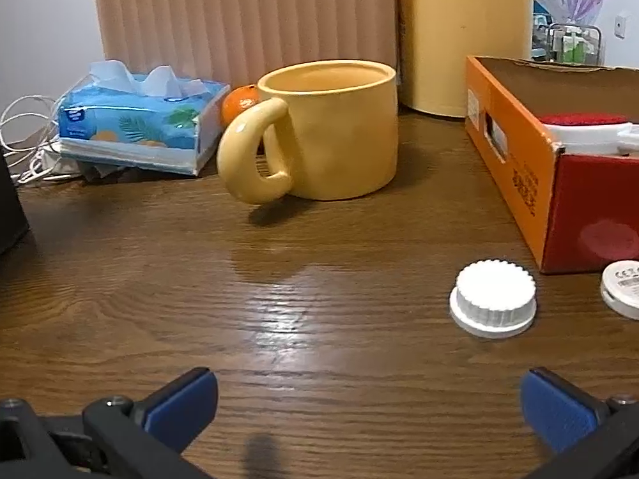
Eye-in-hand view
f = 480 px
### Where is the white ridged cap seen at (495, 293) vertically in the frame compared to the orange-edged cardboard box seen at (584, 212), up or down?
down

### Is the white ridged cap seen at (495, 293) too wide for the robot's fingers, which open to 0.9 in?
yes

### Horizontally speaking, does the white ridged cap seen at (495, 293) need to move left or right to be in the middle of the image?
left

